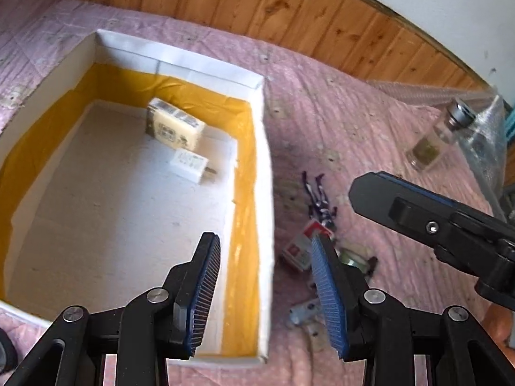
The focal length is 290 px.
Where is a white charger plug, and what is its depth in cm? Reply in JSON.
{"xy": [192, 164], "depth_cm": 33.8}
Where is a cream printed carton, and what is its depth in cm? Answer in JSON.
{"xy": [173, 129], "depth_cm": 33.9}
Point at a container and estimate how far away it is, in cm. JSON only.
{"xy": [264, 183], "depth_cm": 23.6}
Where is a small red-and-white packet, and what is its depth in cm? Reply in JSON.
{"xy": [304, 246], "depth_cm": 33.3}
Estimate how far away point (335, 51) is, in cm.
70.7
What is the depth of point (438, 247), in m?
0.09
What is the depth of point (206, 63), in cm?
32.0
